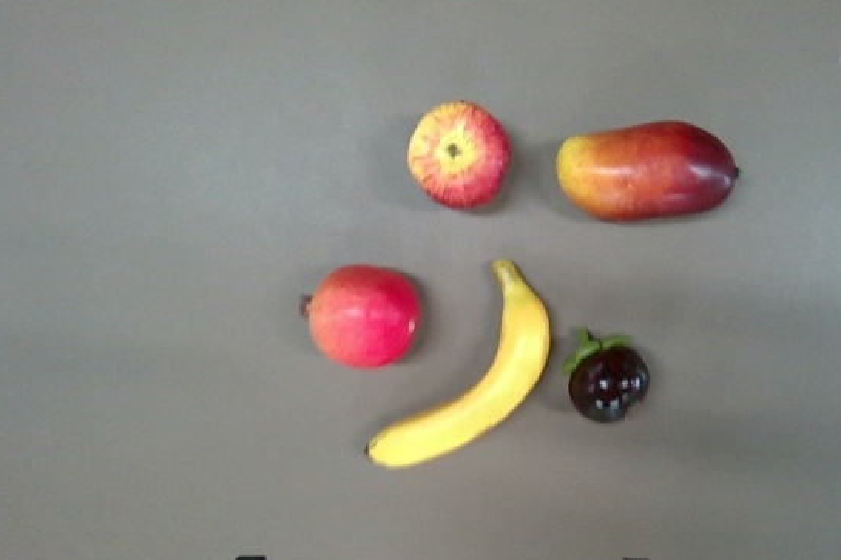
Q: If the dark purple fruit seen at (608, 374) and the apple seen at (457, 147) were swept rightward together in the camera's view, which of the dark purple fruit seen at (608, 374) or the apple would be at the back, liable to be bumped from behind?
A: The apple.
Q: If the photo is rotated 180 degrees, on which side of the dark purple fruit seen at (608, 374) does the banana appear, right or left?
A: Right.
